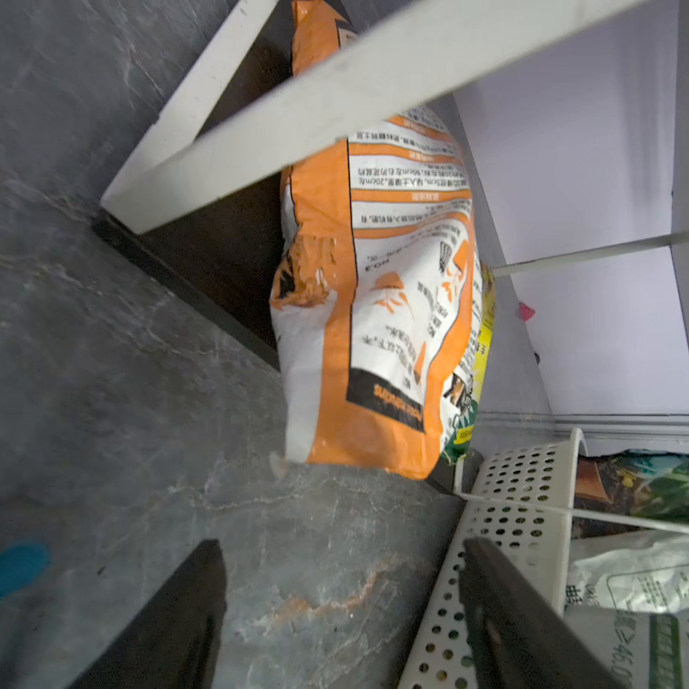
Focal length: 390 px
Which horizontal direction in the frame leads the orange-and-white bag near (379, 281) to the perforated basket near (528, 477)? Right.
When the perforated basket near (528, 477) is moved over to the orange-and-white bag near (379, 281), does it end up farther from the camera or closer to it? Closer.
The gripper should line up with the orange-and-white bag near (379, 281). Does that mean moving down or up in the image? Up.
